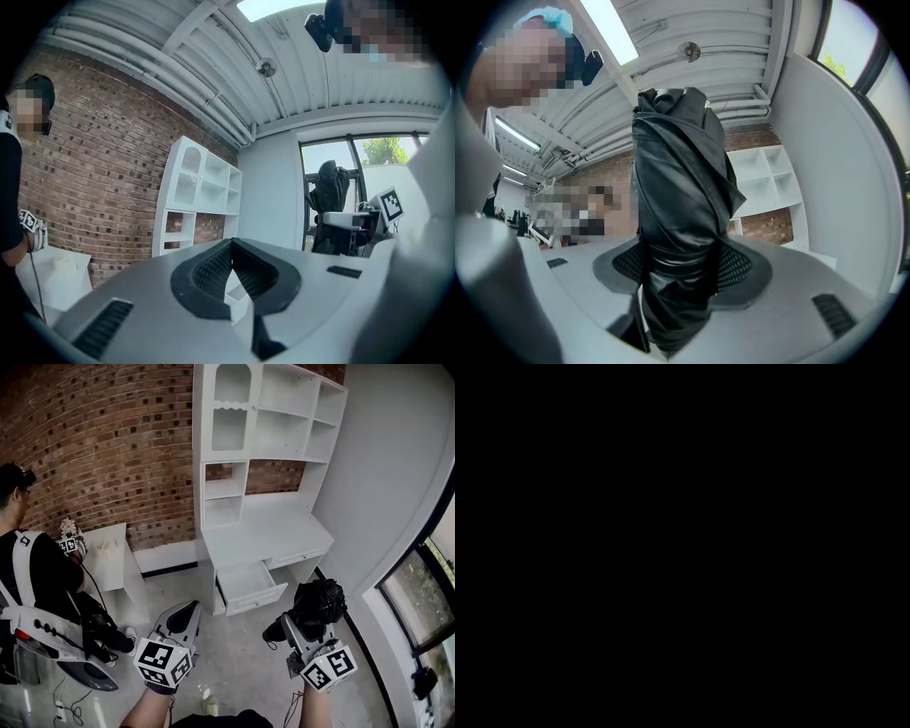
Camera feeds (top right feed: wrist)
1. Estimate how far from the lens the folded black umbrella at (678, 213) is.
3.1 inches
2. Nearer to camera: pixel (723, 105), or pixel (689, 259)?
pixel (689, 259)
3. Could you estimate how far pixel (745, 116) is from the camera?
51.0 inches
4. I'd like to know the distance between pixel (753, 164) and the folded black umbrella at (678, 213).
55.5 inches
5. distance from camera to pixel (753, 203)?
41.4 inches
